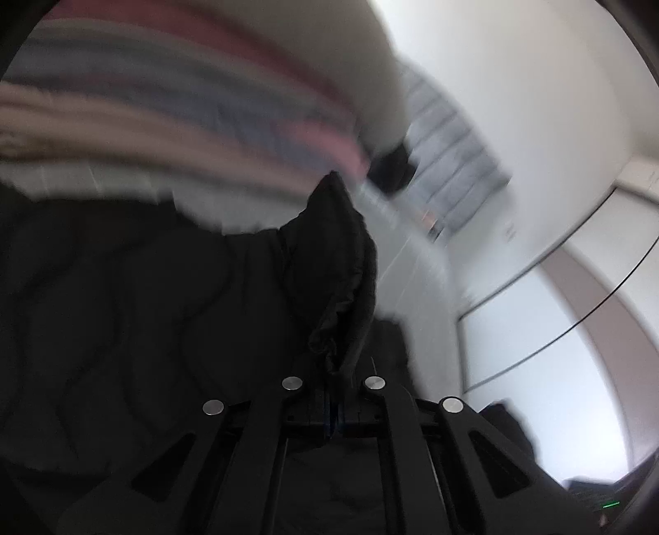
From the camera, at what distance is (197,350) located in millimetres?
204

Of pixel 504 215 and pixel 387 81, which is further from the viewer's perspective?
pixel 504 215

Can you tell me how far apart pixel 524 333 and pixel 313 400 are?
5.707 ft

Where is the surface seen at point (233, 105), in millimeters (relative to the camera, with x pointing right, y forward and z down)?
(-158, 341, -274)

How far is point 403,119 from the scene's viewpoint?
1.795 feet

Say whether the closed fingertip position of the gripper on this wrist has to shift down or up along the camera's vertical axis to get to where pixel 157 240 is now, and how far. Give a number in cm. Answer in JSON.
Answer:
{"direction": "up", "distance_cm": 6.6}

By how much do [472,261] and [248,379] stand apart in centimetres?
197.8

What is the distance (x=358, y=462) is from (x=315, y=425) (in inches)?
9.38

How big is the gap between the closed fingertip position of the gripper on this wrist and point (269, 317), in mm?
162

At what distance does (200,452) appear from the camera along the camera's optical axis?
0.047m

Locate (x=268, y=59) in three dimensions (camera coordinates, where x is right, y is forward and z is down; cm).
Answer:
(-9.2, 28.5, -32.7)

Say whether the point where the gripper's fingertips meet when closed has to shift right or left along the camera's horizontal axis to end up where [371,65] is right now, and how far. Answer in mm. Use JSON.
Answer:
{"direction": "right", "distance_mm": 82}

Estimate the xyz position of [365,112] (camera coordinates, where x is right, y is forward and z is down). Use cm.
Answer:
(8.2, 47.5, -34.2)

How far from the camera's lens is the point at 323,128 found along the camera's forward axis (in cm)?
47.9

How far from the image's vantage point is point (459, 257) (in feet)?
5.864

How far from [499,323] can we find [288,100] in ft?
6.109

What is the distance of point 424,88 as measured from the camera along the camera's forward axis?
1.326m

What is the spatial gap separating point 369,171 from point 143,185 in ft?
3.241

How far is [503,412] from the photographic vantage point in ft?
1.518

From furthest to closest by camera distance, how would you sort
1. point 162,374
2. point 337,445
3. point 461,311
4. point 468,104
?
1. point 461,311
2. point 468,104
3. point 337,445
4. point 162,374

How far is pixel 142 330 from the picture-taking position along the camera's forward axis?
0.175 metres

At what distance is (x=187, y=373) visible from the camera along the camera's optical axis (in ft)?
0.606

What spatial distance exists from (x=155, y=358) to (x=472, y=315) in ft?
7.137

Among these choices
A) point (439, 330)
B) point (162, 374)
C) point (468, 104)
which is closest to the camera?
point (162, 374)

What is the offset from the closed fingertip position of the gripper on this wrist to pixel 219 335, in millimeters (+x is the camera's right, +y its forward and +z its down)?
(-106, 98, 31)

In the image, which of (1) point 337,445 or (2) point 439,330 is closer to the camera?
(1) point 337,445

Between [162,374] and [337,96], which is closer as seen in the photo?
[162,374]
